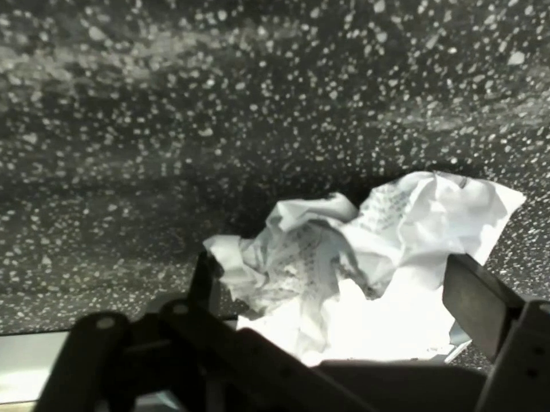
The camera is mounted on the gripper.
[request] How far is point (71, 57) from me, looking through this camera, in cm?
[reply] 10.5
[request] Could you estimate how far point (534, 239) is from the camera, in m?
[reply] 0.212
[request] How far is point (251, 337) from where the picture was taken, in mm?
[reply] 95
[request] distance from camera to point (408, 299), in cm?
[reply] 16.2
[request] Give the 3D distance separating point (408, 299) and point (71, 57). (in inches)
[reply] 5.4
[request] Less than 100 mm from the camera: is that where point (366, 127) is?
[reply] no
